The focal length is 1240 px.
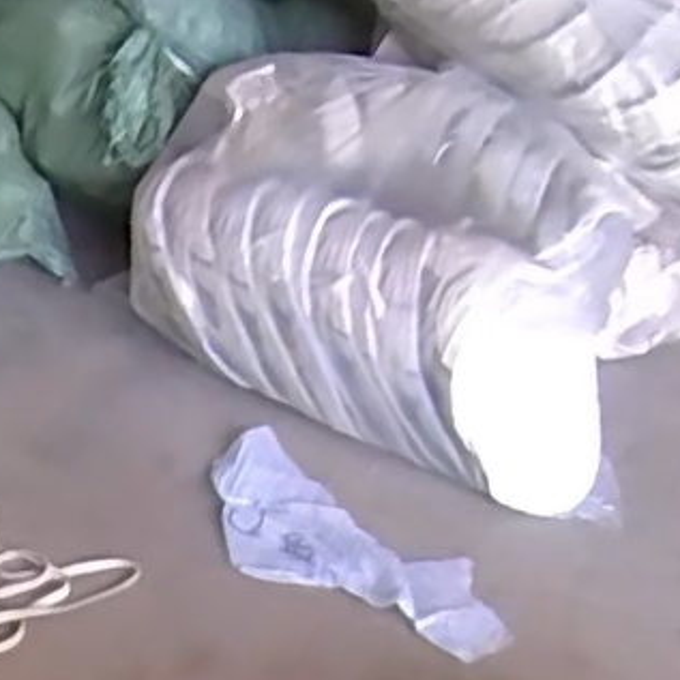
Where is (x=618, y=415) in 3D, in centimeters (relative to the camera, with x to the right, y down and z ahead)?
(25.9, 7.0, 116.2)

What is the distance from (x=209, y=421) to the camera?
3.711 ft

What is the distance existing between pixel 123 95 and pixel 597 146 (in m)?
0.477

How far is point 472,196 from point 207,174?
26.7 centimetres

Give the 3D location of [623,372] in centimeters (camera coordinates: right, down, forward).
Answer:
(27.6, 3.2, 122.3)

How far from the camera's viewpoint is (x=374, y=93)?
1.060 metres

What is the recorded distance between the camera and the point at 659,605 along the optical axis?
0.935m

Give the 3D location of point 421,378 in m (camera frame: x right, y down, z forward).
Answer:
(0.066, 0.032, 1.015)

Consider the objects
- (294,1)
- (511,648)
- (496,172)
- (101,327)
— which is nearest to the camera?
(511,648)

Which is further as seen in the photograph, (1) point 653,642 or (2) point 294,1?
(2) point 294,1

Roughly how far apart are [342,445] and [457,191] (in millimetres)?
245

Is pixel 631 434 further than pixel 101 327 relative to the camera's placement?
No

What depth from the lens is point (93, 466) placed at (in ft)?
3.511

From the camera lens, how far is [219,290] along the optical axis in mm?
1114

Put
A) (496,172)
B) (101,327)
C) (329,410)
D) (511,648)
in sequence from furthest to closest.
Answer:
(101,327) → (329,410) → (496,172) → (511,648)

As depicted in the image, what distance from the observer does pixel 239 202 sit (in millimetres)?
1077

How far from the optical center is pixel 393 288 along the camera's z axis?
102.2 cm

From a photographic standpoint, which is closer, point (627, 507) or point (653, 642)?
point (653, 642)

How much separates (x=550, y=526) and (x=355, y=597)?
7.33 inches

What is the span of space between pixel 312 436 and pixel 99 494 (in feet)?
0.653

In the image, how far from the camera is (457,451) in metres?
1.036

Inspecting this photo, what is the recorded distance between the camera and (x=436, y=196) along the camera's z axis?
1033 mm

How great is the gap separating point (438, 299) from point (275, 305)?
0.480ft
